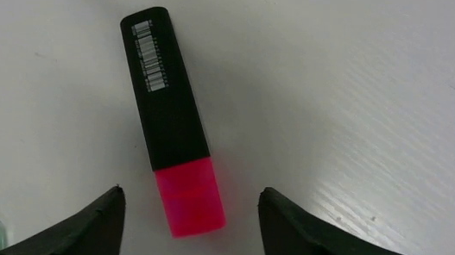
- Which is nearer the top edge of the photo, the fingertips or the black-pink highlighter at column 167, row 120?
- The black-pink highlighter at column 167, row 120 is closer to the top edge than the fingertips.
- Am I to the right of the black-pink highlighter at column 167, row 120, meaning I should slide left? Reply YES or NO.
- YES
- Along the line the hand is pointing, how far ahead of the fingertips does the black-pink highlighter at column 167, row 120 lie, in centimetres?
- The black-pink highlighter at column 167, row 120: 2.6 centimetres.
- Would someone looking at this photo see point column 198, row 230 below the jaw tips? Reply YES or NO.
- YES.
